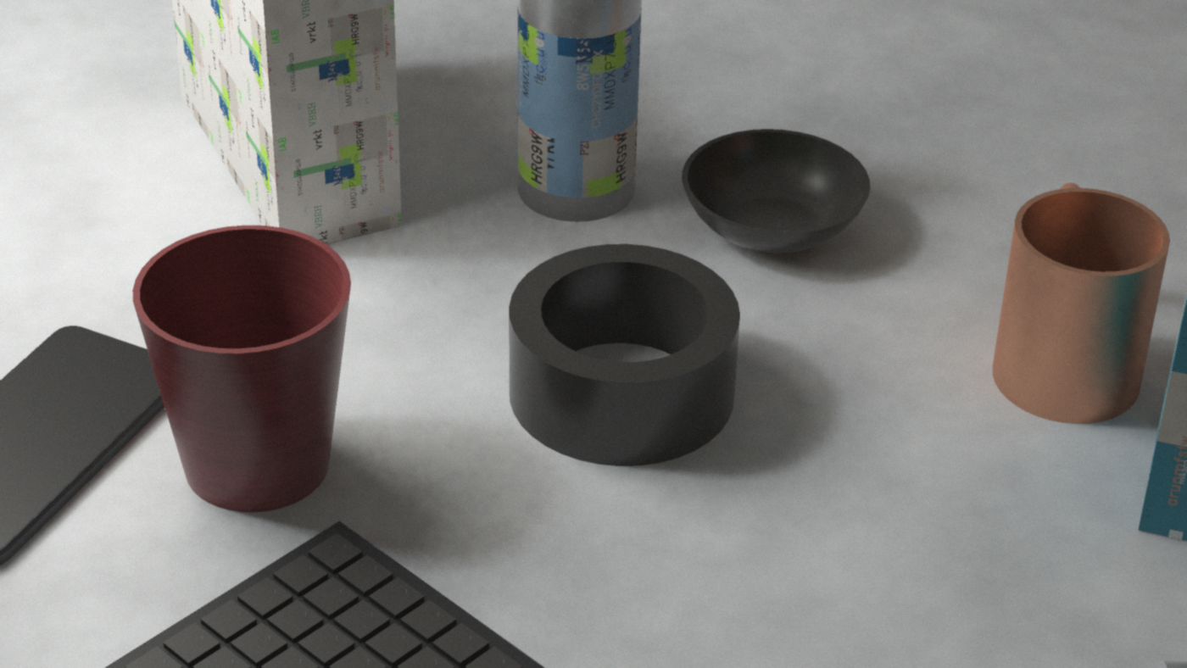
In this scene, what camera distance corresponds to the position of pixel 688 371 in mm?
1059

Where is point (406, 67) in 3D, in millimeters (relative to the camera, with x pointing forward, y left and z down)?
(1351, 105, -149)

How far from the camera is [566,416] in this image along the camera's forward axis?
1072mm

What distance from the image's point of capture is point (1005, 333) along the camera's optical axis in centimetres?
111.4

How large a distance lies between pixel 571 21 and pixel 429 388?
19.2cm

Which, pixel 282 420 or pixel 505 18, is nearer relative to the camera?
pixel 282 420

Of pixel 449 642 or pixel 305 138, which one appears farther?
pixel 305 138

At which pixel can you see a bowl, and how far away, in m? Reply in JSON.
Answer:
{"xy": [775, 188], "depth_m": 1.251}

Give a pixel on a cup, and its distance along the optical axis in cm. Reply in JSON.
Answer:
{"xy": [250, 397], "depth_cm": 100.0}

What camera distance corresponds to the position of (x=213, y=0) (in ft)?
3.94

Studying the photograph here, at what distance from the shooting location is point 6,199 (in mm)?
1239

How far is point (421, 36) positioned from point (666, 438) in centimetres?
39.4

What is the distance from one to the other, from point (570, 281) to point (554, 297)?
0.01 m

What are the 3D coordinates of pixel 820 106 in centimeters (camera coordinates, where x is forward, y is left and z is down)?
(132.7, -12.5, -12.5)

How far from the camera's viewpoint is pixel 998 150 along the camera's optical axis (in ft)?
4.25

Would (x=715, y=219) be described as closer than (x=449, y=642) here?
No

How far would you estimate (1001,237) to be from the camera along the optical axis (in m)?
1.23

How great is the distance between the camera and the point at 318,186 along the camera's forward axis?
1190mm

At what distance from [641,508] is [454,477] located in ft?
0.28
